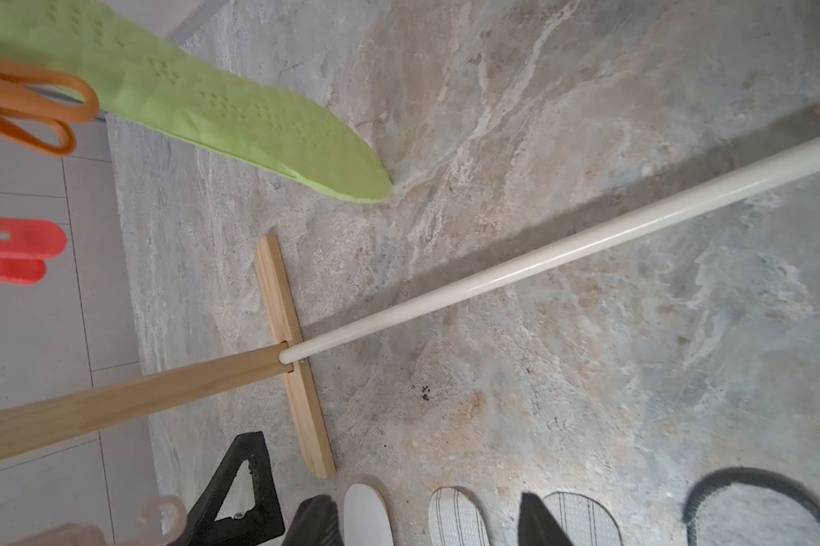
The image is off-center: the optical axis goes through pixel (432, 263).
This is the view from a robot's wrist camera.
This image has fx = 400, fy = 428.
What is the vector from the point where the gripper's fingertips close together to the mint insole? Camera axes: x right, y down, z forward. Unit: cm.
(-14.2, -14.2, 5.2)

